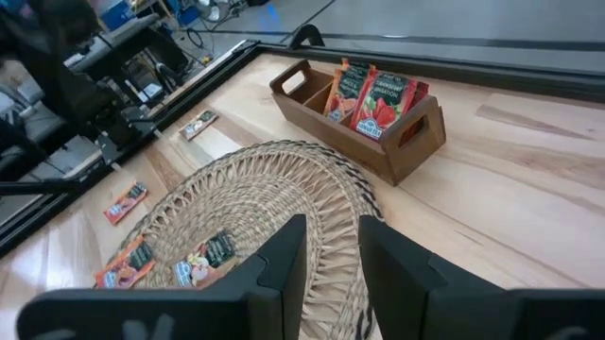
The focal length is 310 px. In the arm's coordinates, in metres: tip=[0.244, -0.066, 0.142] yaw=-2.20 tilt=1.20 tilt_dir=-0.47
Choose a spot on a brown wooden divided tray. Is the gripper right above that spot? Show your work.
Brown wooden divided tray: pixel (391, 160)
Going straight down, the gripper lands: below the image
Offset right in the image: about 0.028 m
Offset up in the image: about 0.152 m
Image right, in the arm's axes = (cos(yaw), sin(yaw)) = (cos(-2.20), sin(-2.20)) = (-0.589, -0.808)
Image up, in the arm's axes = (-sin(yaw), cos(yaw)) = (0.808, -0.589)
Move = offset right * image right + offset up * image up = 0.028 * (-0.589, -0.808) + 0.152 * (0.808, -0.589) = (0.106, -0.112) m
Target = tip + move = (0.244, -0.066) + (0.106, -0.112) = (0.350, -0.178) m
Distance to move = sqrt(0.106^2 + (-0.112)^2) = 0.154 m
Lined up (within 0.02 m)? 0.154 >= 0.02, so no
